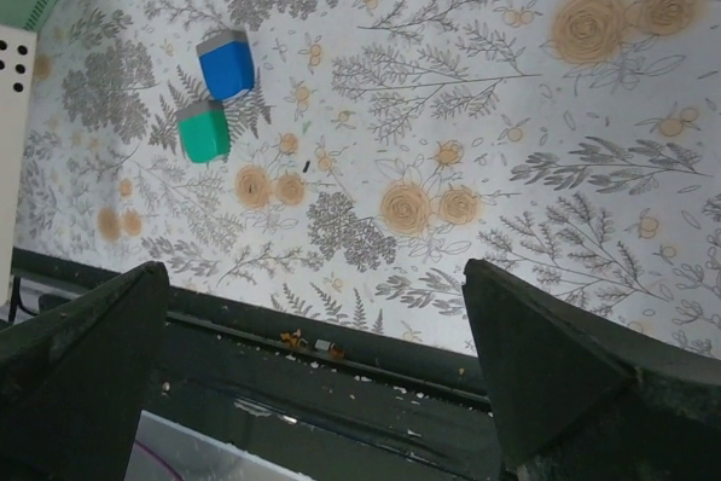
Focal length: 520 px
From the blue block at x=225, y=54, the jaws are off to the right as seen in the photo.
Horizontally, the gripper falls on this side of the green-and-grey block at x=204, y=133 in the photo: right
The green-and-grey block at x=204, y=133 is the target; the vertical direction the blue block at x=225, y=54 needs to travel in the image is down.
